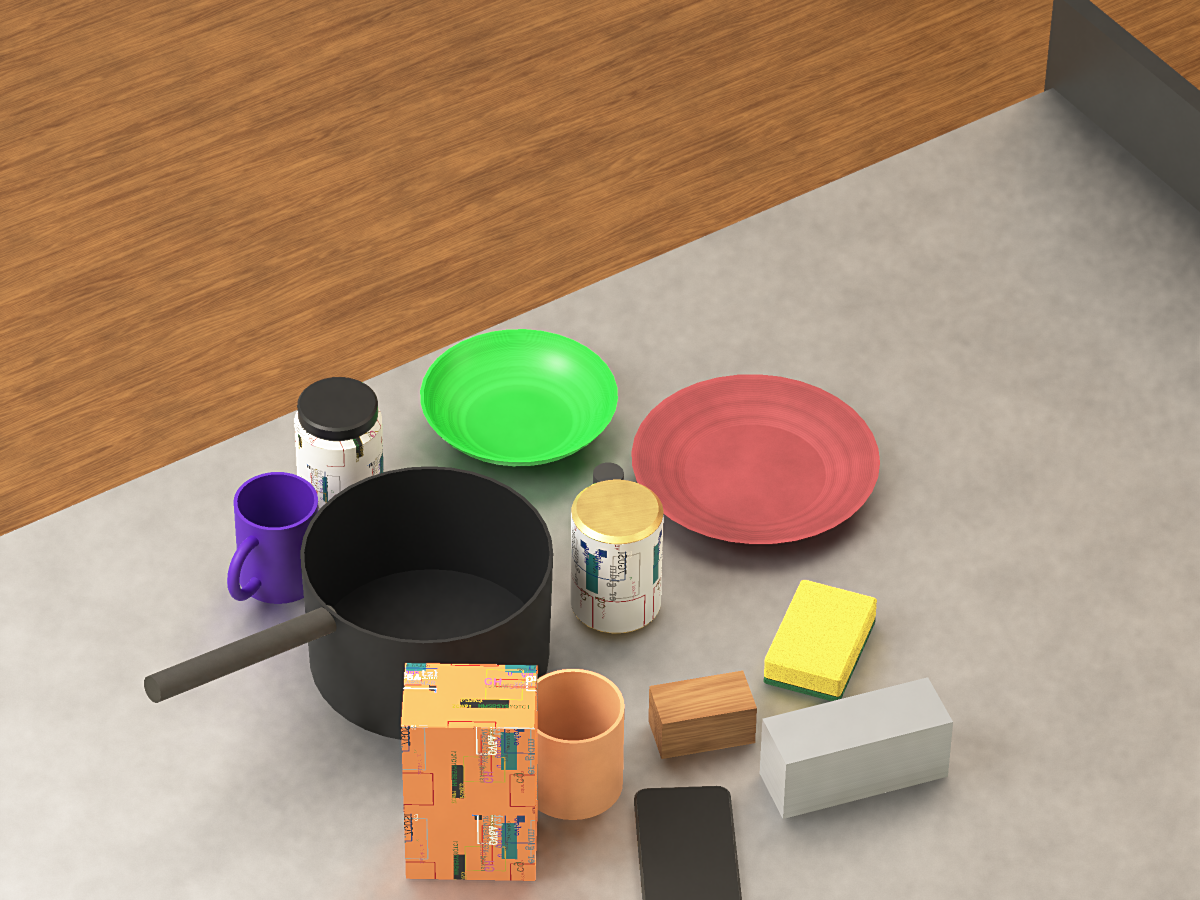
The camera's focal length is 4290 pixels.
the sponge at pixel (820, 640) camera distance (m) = 3.4
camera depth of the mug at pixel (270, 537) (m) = 3.5
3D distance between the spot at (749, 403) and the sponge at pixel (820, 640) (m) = 0.3
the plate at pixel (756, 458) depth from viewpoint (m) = 3.6
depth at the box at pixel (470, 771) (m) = 3.2
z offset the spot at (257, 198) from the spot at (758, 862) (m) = 1.8
